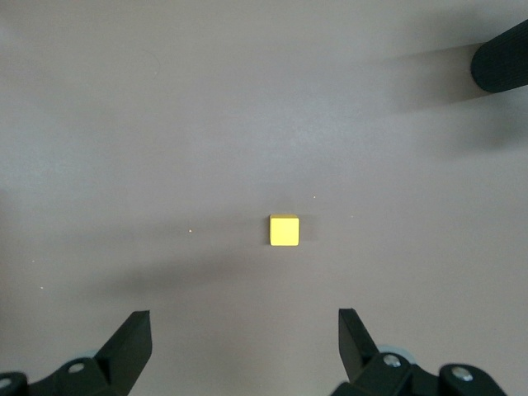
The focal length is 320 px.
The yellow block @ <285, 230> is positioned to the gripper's right.
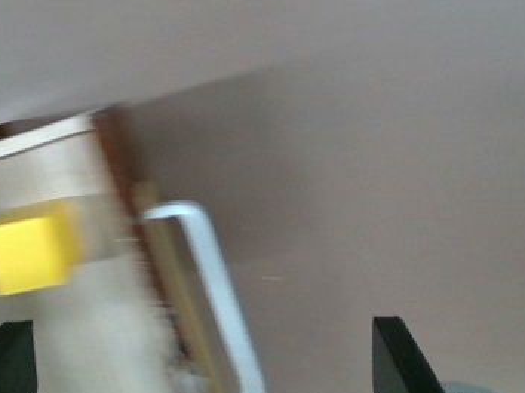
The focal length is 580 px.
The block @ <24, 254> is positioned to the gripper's left.
